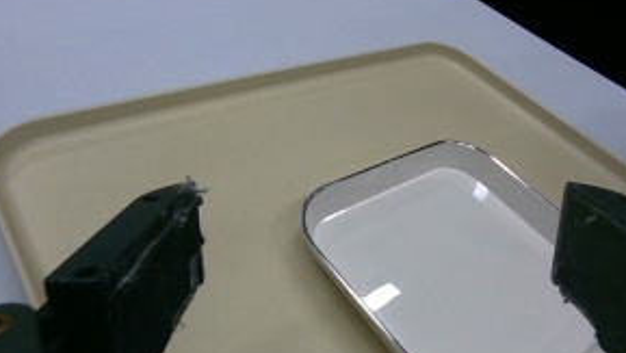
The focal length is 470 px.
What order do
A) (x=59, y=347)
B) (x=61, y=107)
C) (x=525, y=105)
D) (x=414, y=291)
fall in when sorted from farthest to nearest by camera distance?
(x=525, y=105)
(x=61, y=107)
(x=414, y=291)
(x=59, y=347)

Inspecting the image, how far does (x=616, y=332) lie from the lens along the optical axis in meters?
0.08

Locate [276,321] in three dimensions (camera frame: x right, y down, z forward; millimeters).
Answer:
(-16, 66, 215)

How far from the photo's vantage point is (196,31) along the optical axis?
15.17 inches

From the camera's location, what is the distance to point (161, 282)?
0.08 m

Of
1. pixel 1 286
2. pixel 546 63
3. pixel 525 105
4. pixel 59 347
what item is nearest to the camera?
pixel 59 347

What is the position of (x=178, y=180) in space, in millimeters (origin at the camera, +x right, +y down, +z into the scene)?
(-73, 2, 263)

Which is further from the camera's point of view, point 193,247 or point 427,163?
point 427,163

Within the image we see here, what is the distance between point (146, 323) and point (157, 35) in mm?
336

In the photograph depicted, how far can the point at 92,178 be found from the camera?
0.824 feet

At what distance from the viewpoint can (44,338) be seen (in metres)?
0.06

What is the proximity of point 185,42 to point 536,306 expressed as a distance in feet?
1.01

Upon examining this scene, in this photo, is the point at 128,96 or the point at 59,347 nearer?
the point at 59,347

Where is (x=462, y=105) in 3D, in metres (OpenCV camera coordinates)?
(0.126, -0.060, 0.388)

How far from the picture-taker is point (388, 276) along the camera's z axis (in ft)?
0.81

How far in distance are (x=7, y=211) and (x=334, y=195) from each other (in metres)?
0.16

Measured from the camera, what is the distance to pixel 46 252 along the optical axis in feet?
0.71

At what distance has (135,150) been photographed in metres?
0.27

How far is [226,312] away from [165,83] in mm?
181

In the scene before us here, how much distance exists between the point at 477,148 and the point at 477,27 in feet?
0.84

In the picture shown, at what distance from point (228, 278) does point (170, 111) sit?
0.421 ft

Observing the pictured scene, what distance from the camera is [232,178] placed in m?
0.27
